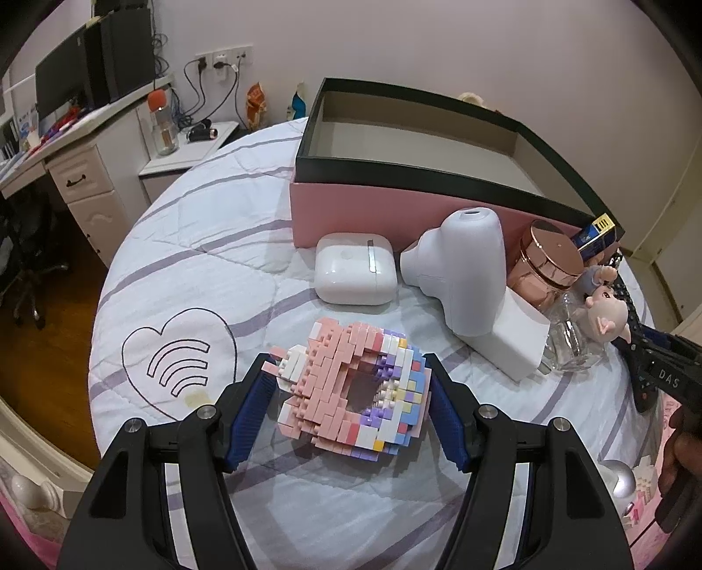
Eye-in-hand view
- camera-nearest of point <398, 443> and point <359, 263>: point <398, 443>
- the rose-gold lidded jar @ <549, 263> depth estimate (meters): 0.115
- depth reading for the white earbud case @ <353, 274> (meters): 0.133
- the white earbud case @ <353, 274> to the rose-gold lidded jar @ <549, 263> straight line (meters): 0.108
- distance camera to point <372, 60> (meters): 0.764
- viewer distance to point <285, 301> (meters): 0.136
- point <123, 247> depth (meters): 0.149
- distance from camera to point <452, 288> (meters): 0.120
